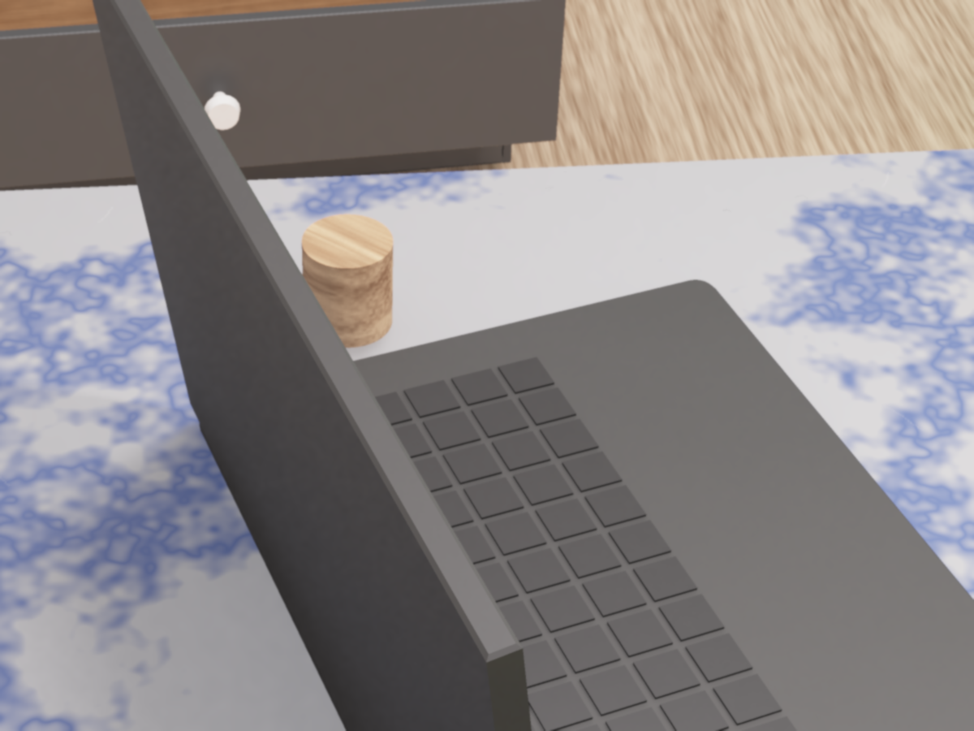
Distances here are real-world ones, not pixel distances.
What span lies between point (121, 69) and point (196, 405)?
15.3 cm

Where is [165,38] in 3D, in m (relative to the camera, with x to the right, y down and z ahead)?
(-0.247, -0.251, 1.597)

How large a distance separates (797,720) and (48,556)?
0.849ft

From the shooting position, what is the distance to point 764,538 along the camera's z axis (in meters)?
0.714

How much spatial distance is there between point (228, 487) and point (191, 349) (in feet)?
0.199

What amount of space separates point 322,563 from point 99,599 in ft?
0.477

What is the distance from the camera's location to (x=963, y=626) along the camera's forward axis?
685mm

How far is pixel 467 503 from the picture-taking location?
722 millimetres

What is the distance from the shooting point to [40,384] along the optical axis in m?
0.781

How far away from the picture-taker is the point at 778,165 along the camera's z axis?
91.4 centimetres

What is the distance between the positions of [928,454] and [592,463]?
129 millimetres

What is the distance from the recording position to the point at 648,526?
71.5cm

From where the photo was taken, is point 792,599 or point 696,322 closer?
point 792,599

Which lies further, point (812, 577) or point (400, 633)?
point (812, 577)

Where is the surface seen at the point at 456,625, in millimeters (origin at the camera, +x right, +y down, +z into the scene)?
(-6, 54, 430)

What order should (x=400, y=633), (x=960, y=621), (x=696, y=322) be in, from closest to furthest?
(x=400, y=633)
(x=960, y=621)
(x=696, y=322)

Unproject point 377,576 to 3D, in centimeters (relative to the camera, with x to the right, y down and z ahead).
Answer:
(-2.6, 5.1, 50.1)

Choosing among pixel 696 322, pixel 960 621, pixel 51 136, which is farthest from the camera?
pixel 51 136

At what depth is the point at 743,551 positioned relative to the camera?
2.326 ft

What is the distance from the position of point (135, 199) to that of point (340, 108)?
806 millimetres

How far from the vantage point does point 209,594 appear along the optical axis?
2.298 feet

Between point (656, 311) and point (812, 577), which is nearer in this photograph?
point (812, 577)

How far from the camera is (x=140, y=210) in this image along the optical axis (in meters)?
0.870
